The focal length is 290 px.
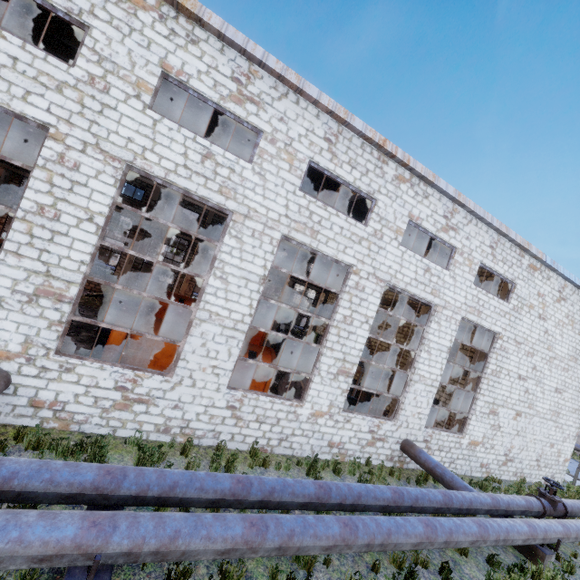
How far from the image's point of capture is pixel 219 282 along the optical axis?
849 centimetres

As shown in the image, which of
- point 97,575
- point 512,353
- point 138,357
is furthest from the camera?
point 512,353

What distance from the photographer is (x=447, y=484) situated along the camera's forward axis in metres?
10.0

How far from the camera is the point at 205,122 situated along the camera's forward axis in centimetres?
1342

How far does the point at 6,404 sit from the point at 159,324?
478cm

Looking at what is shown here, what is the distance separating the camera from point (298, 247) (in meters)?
10.2

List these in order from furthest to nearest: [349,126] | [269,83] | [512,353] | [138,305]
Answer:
[138,305], [512,353], [349,126], [269,83]

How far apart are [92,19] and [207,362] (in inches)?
350

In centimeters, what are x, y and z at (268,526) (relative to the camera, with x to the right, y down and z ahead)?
(-37, 410, 503)

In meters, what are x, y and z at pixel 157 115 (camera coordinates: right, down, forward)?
(-3.40, -4.47, 7.43)

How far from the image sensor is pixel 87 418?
757 cm

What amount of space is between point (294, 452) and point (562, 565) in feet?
30.2

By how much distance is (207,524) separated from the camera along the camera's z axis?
462 centimetres

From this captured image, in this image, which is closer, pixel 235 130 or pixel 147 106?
pixel 147 106

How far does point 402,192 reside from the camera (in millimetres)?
10688

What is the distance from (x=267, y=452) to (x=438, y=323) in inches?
331

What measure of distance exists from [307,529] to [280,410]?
14.7 feet

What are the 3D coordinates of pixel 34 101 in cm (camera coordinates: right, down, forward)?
(-571, -423, 650)

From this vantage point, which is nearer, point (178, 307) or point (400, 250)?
point (400, 250)

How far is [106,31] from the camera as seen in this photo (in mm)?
6848

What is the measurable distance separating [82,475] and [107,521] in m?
1.07

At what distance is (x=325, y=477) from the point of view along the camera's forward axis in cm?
953

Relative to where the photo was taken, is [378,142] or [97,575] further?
[378,142]
